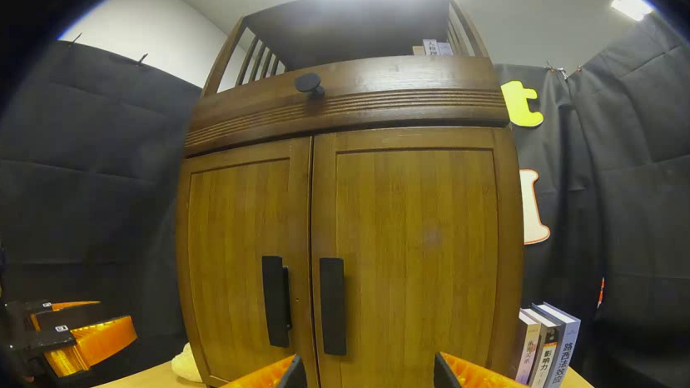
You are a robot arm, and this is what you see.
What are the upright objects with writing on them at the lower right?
They are books standing with their spines showing.
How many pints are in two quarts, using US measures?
Four pints
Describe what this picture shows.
A brown two-door cabinet stands in front of dark curtains, with a few books to its right and orange gripper fingers at the edges of the view.
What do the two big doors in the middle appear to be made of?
They appear to be made of wood.
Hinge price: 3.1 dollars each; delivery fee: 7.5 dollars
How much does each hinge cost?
Each hinge costs 3.1 dollars.
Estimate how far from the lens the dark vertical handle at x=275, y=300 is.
approx. 29.8 centimeters
